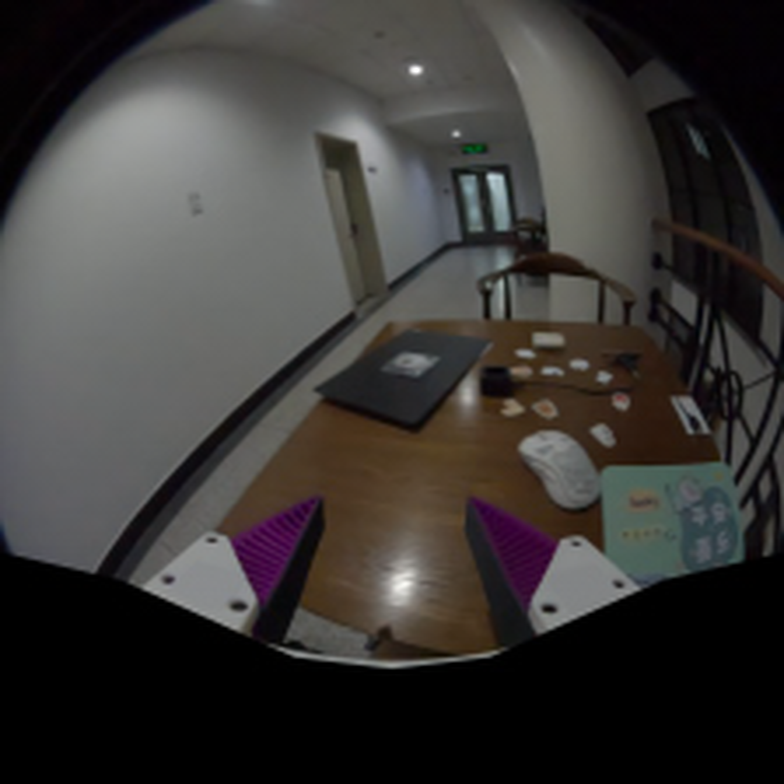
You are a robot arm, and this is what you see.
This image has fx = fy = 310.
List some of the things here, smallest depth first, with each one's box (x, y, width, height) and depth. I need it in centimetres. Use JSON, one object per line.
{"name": "white computer mouse", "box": [518, 430, 84, 81], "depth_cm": 29.6}
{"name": "small sticker", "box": [612, 392, 18, 21], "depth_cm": 40.1}
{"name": "small sticker", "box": [532, 399, 28, 21], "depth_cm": 42.5}
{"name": "small sticker", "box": [500, 399, 25, 17], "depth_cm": 45.1}
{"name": "small black box", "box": [480, 368, 34, 28], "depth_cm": 47.1}
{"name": "small sticker", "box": [511, 364, 21, 18], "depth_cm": 52.7}
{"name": "black laptop", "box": [315, 329, 175, 101], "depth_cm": 55.6}
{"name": "white box", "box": [532, 332, 35, 18], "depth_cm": 58.0}
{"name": "wooden chair", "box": [476, 252, 161, 74], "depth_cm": 118.2}
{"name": "wooden chair", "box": [514, 217, 32, 35], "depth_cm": 348.1}

